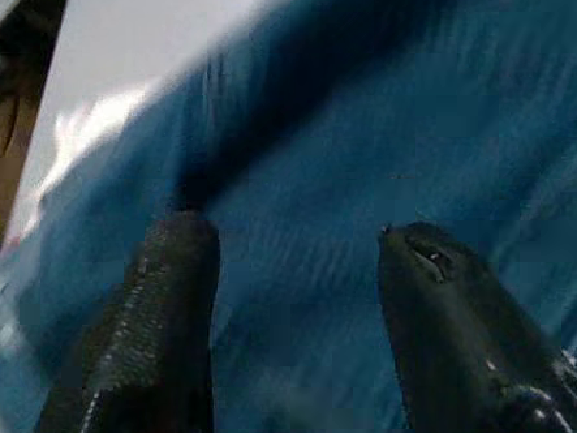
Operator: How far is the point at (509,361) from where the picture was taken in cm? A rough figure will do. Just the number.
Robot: 6
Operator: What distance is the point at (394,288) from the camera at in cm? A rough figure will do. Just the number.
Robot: 9
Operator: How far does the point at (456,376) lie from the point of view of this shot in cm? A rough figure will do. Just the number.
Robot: 7
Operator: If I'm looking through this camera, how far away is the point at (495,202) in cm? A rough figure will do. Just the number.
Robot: 17
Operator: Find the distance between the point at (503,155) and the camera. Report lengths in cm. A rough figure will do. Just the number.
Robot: 17
